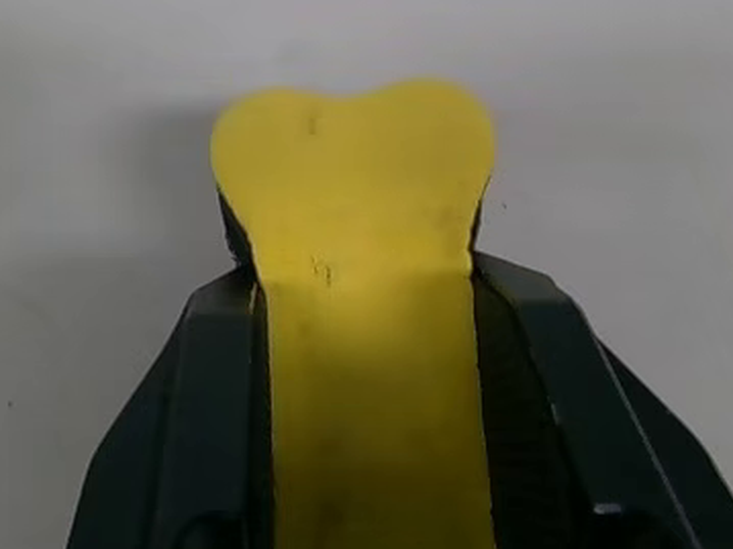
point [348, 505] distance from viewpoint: 8.3 centimetres
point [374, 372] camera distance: 8.9 centimetres
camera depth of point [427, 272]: 9.3 centimetres
